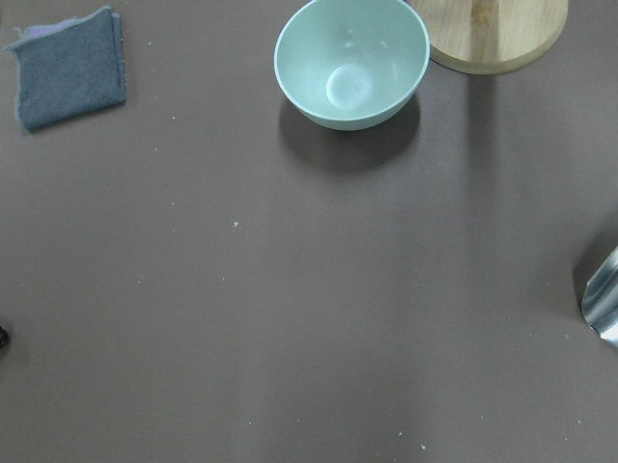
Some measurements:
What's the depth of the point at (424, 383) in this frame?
359 mm.

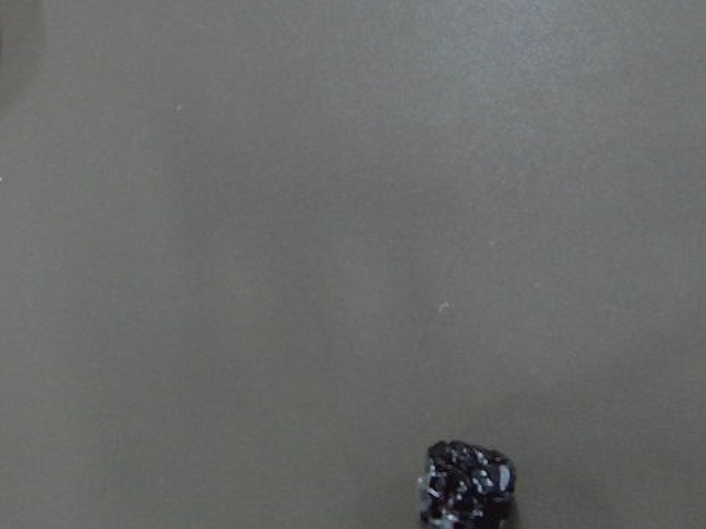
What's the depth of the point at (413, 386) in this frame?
206 mm.

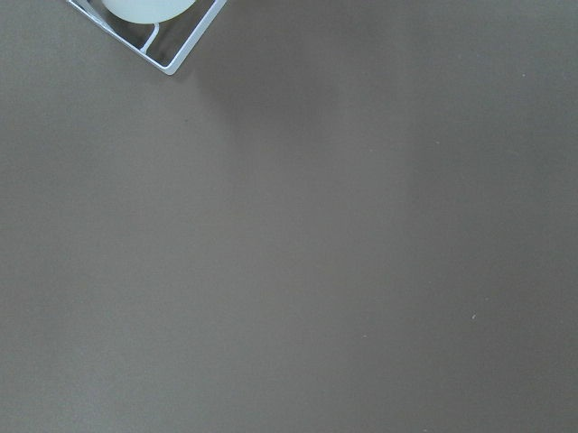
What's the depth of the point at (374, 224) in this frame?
345 mm.

